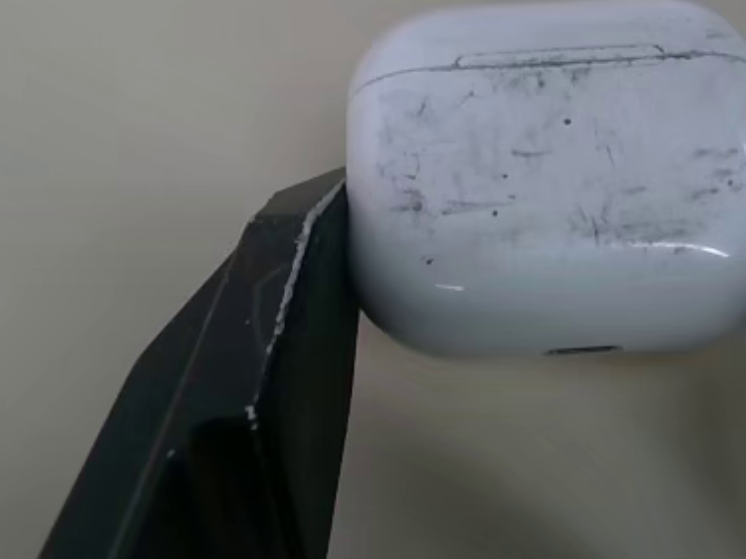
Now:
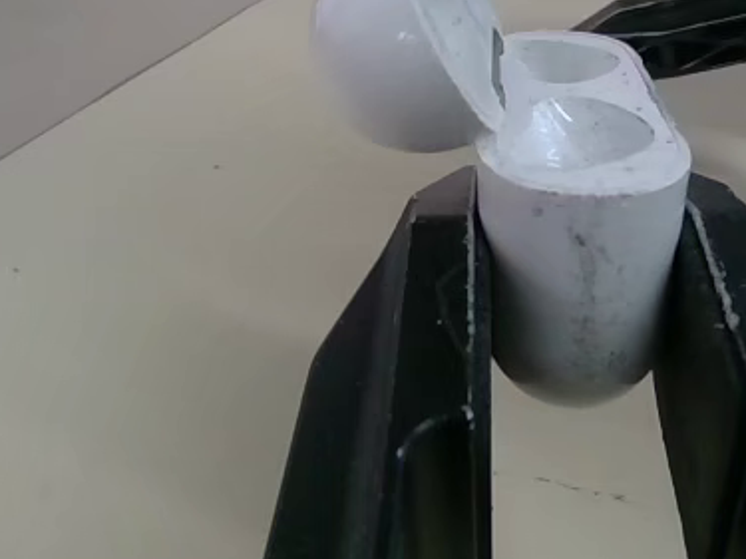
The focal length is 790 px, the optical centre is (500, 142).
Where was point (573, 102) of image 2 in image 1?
moved
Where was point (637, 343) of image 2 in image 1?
on the gripper
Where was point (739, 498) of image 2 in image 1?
on the gripper
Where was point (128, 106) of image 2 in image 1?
out of view
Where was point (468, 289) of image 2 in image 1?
on the gripper
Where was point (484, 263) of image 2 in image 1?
on the gripper
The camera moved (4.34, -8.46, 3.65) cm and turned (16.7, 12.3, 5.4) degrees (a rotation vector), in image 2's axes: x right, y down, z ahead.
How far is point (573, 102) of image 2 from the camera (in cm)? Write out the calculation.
Match in image 1: it moved, so can't triangulate
Depth by eye ~ 8.1 cm
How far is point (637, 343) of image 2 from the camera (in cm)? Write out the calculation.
Match in image 1: it moves with the camera, so can't triangulate
Depth by eye ~ 7.6 cm
